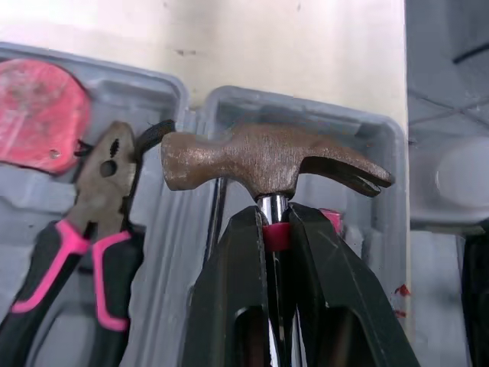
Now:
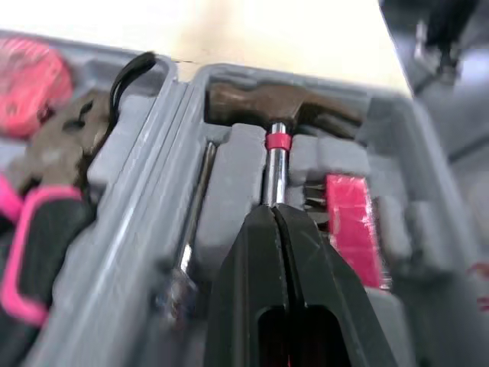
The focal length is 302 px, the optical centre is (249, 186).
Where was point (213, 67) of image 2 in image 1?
[220, 92]
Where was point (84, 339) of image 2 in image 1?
[154, 341]
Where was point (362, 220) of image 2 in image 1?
hidden
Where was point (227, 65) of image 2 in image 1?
[233, 89]
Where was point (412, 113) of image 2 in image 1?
[392, 146]
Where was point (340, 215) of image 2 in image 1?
hidden
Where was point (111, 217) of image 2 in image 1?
[156, 258]
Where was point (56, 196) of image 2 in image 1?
[113, 242]
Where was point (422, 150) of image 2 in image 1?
[391, 185]
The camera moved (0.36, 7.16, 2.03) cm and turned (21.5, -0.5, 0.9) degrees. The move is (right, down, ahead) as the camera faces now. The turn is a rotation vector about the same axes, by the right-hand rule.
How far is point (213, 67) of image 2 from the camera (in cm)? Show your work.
Match in image 1: (220, 92)
Lens distortion: small
Without the rotation = (220, 92) rotated by (-21.5, 0.5, -0.9) degrees = (223, 209)
Parallax in y = 209 − 67 = 142 px
Pixels from centre = 209 − 186 = 23 px
Depth = (focal length × move down − pixels from centre × move ahead) / parallax = (302 × 7.16 − 23 × 2.03) / 142 = (2162.32 − 46.69) / 142 = 2115.63 / 142 = 14.9 cm
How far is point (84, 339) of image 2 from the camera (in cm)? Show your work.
Match in image 1: (154, 341)
Lens distortion: small
Without the rotation = (154, 341) rotated by (-21.5, 0.5, -0.9) degrees = (129, 531)
Parallax in y = 531 − 339 = 192 px
Pixels from centre = 531 − 186 = 345 px
Depth = (focal length × move down − pixels from centre × move ahead) / parallax = (302 × 7.16 − 345 × 2.03) / 192 = (2162.32 − 700.35) / 192 = 1461.97 / 192 = 7.6 cm
